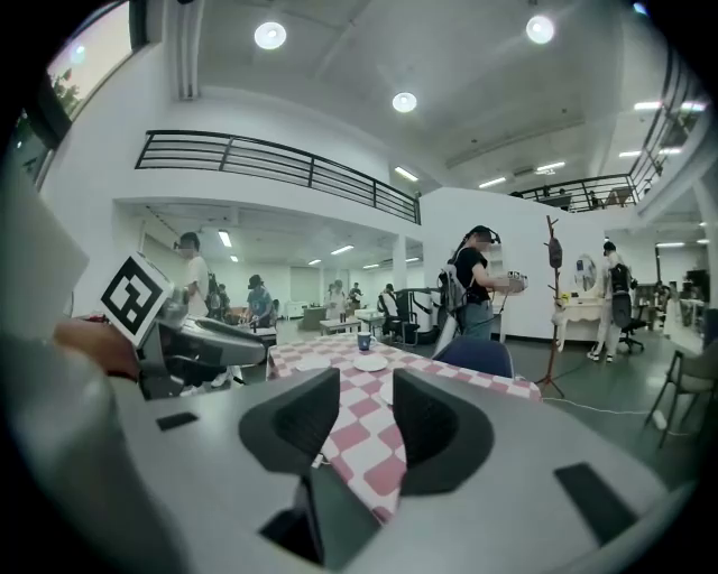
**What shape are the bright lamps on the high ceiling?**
Round

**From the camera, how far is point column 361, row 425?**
About 0.35 m

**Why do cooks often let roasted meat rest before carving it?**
Resting helps the meat hold on to its juices when it is cut.

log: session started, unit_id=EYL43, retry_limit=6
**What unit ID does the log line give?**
The log line gives the unit ID as EYL43.

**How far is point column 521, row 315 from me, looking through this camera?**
About 2.45 m

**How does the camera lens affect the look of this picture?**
Wide fisheye distortion with dark corners

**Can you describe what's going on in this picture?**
A gripper's dark jaws point toward a table with a checkered cloth in a large white room, where several people are standing or working in the background.

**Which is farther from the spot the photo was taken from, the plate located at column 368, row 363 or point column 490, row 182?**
Point column 490, row 182

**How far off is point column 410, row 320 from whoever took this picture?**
About 3.05 m

